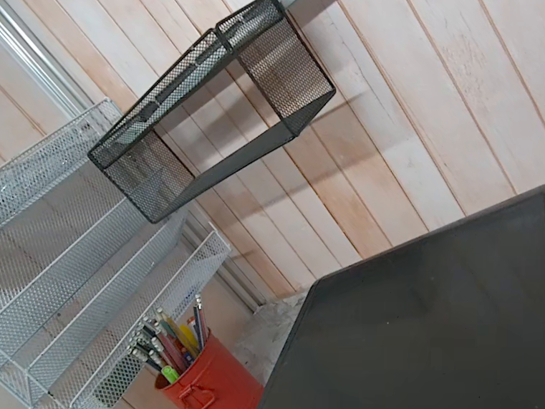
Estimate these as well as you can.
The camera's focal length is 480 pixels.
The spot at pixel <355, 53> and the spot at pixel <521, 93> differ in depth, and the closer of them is the spot at pixel <521, 93>.
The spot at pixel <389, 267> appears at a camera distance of 32.5 cm.
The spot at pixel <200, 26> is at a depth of 69.8 cm.
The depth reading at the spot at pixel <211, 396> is 65.6 cm.
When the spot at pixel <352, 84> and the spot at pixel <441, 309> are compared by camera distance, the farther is the spot at pixel <352, 84>.
